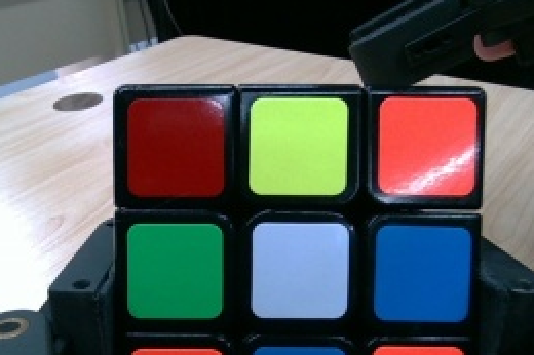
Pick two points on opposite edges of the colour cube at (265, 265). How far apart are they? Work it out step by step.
Real span: about 6.0 cm
Edges: (116, 264), (475, 267)
Span in the image = sqrt((475 - 116)^2 + (267 - 264)^2) = 359 px
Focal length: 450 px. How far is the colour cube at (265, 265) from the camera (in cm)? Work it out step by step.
Depth = focal length * real span / span in the image = 450 * 6.0 / 359 = 7.5 cm
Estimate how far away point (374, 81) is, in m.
0.174
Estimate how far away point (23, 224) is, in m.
0.279
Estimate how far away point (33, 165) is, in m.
0.342
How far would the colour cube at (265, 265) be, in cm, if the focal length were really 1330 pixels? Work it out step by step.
Depth = focal length * real span / span in the image = 1330 * 6.0 / 359 = 22.2 cm
